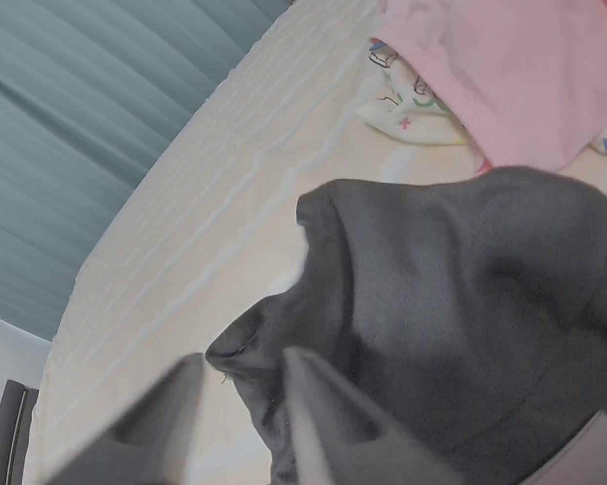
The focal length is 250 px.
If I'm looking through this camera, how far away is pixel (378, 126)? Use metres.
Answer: 0.165 m
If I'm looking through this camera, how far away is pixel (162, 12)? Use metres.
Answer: 0.746 m
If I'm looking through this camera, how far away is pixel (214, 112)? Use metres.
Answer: 0.579 m
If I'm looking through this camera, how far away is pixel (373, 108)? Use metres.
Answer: 0.168 m
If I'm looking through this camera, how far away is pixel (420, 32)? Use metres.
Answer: 0.123 m
